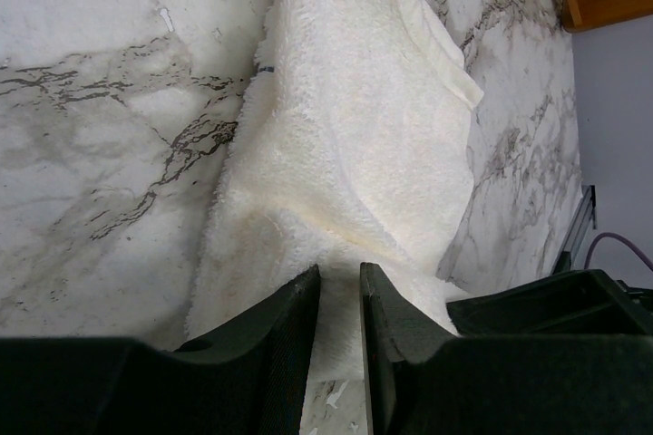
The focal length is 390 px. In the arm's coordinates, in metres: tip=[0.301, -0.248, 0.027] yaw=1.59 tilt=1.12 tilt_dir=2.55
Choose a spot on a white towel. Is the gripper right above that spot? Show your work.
White towel: pixel (345, 189)
Where the gripper would land: (336, 271)
Gap right in the picture ≈ 0.005 m
Gap up in the picture ≈ 0.030 m
Picture right, in the arm's axes = (cos(yaw), sin(yaw)) = (cos(1.59), sin(1.59)) = (-0.019, 1.000)
Picture up, in the arm's axes = (-sin(yaw), cos(yaw)) = (-1.000, -0.019)
Move = gap right × picture right + gap up × picture up = 0.005 × (-0.019, 1.000) + 0.030 × (-1.000, -0.019) = (-0.030, 0.004) m
Goal = tip + move = (0.301, -0.248) + (-0.030, 0.004) = (0.271, -0.244) m
Length of the move = √((-0.030)² + 0.004²) = 0.030 m
Lined up (within 0.02 m)? 0.030 ≥ 0.02, so no
